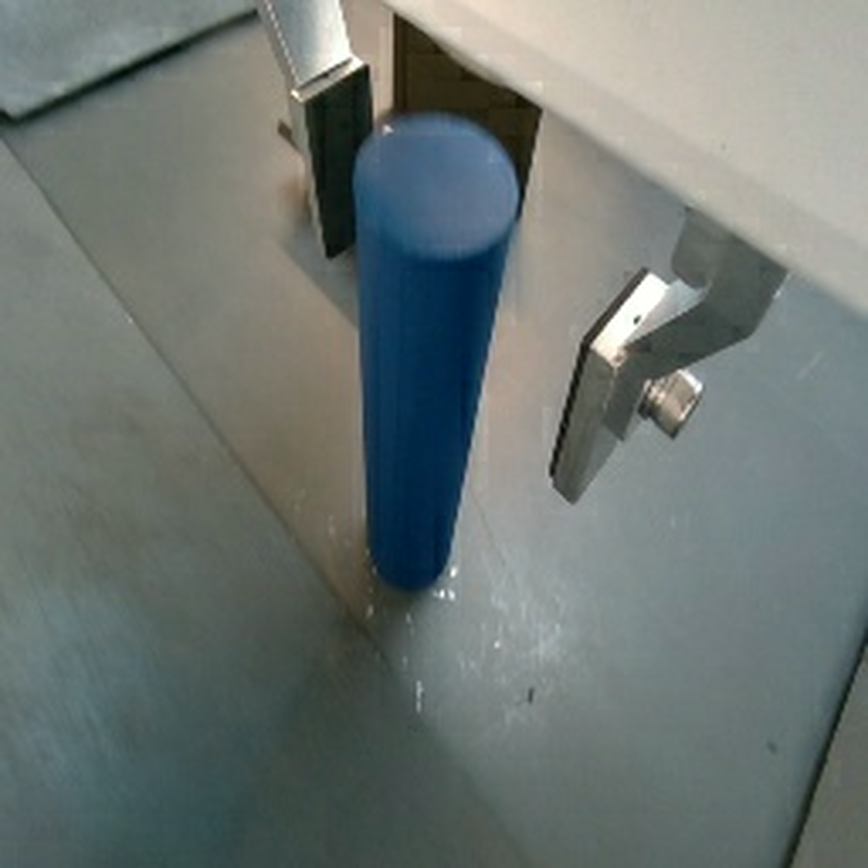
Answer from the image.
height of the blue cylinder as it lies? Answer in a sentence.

It's 149 mm tall.

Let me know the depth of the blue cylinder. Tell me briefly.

Maybe 127 mm.

